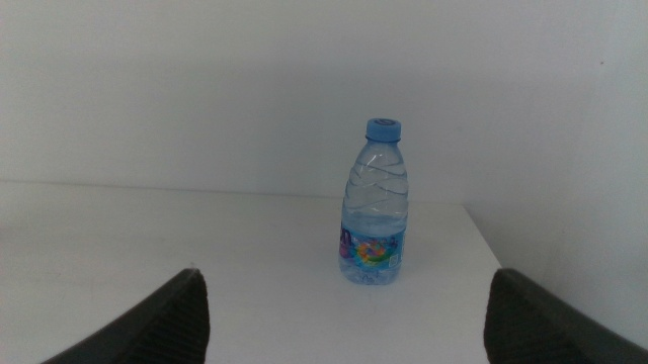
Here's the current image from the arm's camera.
Measured sideways from the fingers, the position of the bottle at (x=375, y=206) is 41 millimeters to the right.
The approach depth from the fingertips to the bottle at (x=375, y=206) is about 301 millimeters.
